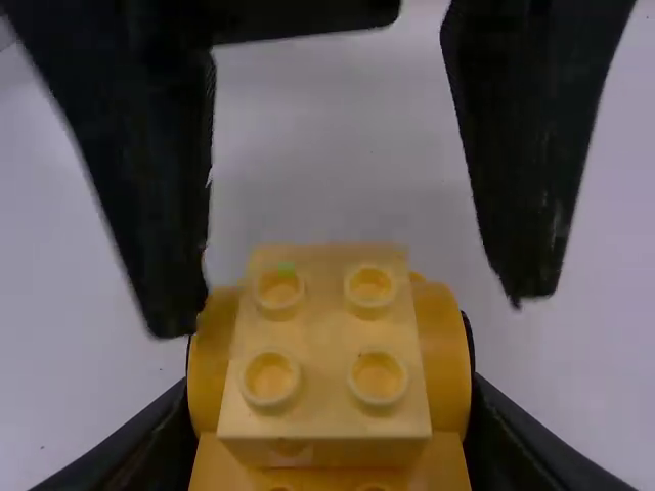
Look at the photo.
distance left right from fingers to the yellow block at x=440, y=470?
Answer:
Right by 1.9cm.
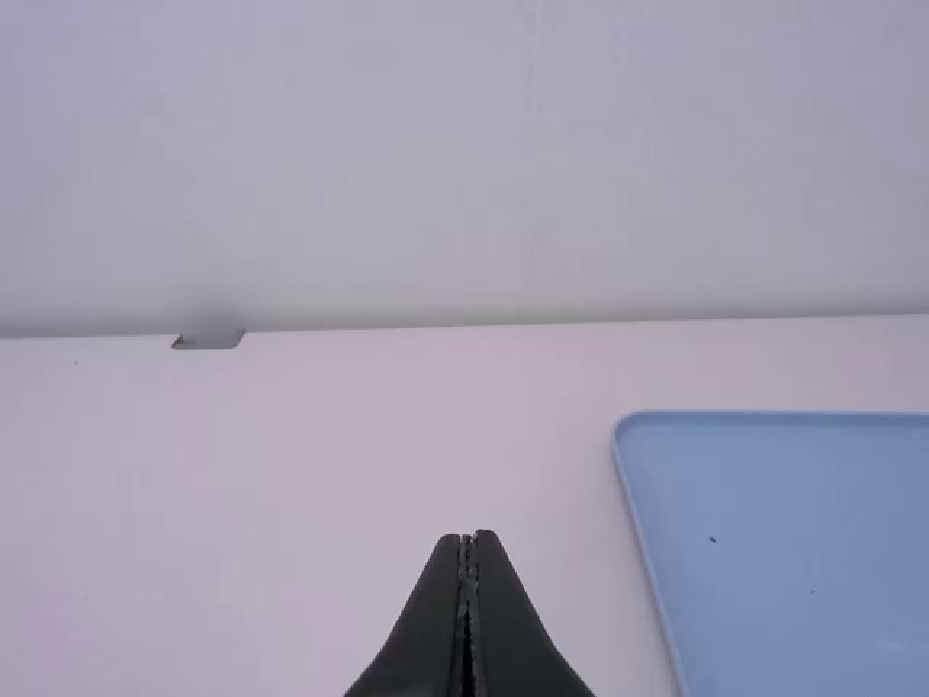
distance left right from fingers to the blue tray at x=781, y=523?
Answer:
Right by 19.4cm.
